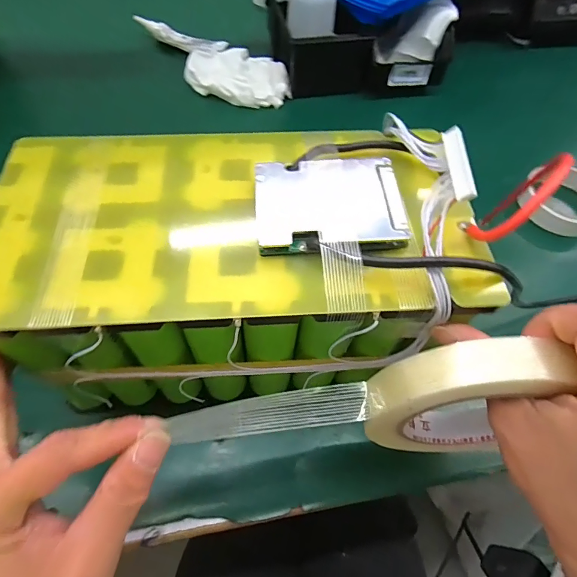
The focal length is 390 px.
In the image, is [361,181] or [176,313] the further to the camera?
[361,181]

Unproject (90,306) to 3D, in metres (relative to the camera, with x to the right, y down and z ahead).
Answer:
(-0.097, 0.009, 0.189)

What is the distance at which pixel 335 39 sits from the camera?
48.6 cm

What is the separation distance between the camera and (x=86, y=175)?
23.5 cm

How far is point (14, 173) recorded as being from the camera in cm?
23.5

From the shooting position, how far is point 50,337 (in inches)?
7.66

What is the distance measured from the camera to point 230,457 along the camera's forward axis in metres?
0.287

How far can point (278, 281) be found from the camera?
0.202 metres

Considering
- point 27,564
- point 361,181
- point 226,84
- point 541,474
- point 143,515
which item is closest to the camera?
point 27,564

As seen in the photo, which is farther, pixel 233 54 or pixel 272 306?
pixel 233 54

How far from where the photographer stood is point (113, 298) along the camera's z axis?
0.193 m

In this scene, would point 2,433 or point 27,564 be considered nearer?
point 27,564

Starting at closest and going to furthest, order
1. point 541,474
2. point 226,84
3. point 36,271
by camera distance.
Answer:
1. point 541,474
2. point 36,271
3. point 226,84

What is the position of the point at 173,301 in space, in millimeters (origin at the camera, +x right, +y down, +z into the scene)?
(-57, 7, 192)

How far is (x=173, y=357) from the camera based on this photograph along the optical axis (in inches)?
9.27

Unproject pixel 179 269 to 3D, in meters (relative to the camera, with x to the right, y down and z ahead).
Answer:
(-0.057, -0.010, 0.203)

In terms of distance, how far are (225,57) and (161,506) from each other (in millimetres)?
519

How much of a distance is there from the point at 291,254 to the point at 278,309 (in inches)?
1.30

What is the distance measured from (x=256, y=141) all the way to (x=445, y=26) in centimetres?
38.6

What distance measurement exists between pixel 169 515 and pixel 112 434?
124 mm

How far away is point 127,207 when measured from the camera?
0.741 feet

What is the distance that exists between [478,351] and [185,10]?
823 millimetres

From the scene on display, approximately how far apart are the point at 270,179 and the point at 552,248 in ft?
1.202
